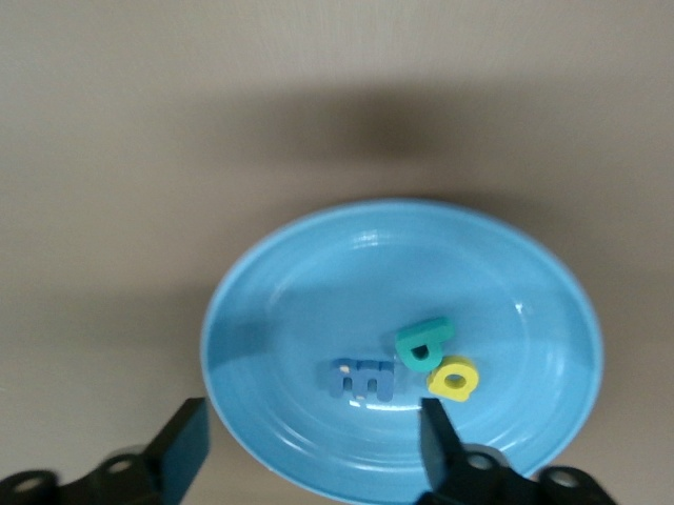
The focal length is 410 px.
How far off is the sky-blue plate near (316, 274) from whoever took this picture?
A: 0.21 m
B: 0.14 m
A: 0.21 m
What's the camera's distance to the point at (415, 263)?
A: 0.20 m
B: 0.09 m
A: 0.20 m
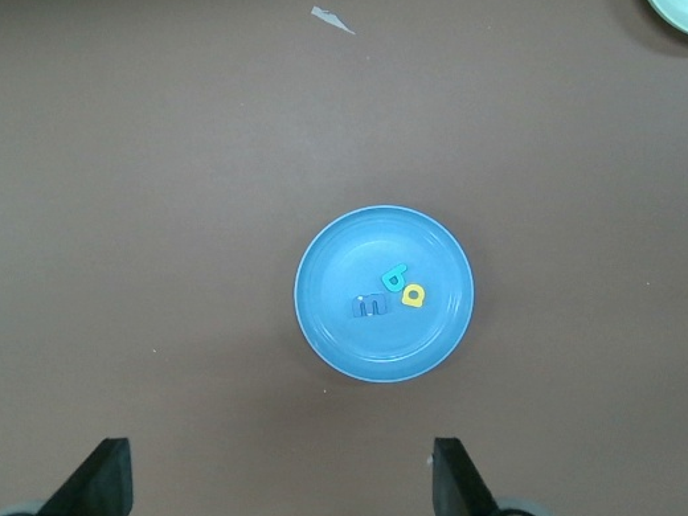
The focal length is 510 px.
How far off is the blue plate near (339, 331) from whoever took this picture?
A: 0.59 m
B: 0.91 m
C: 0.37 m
A: 0.59 m
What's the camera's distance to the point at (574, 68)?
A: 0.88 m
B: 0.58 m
B: 0.58 m
